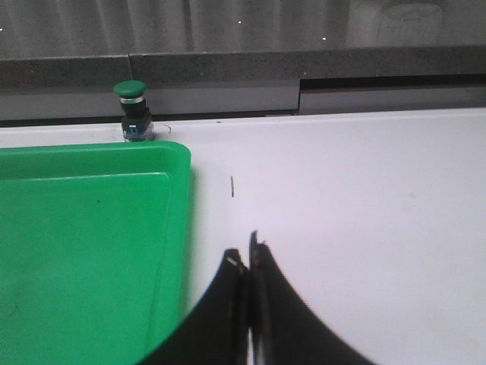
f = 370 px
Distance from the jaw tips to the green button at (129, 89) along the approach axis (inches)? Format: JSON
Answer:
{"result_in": 13.6}
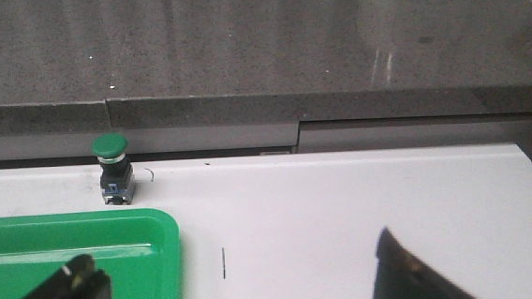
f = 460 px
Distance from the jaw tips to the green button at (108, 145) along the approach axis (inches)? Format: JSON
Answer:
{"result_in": 14.4}
